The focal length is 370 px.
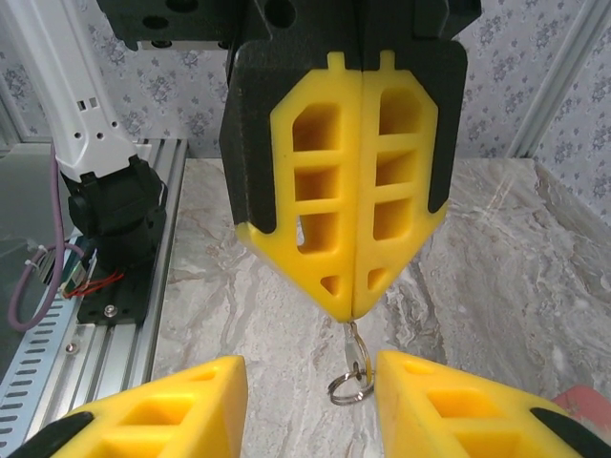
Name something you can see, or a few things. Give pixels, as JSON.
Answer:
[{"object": "small silvery ring", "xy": [346, 386]}, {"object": "key", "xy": [353, 343]}]

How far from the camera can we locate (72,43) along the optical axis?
0.31 m

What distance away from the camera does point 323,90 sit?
7.5 cm

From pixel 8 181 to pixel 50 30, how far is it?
39.5 cm

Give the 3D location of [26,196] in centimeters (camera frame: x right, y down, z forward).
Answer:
(-42.2, -5.0, 55.4)

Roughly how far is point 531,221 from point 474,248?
0.14 meters

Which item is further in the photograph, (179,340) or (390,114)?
(179,340)

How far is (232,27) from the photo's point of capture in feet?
0.30

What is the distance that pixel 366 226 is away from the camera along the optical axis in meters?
0.09

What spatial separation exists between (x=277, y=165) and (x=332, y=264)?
0.092 ft

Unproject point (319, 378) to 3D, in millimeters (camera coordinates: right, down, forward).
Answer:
(13, 154, 384)

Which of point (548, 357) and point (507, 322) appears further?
point (507, 322)

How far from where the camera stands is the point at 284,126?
0.07 m

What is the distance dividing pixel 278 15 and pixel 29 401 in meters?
0.42

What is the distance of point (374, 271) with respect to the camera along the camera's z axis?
0.321 ft

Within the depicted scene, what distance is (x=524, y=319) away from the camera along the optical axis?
0.47 metres

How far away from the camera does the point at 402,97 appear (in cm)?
8.3
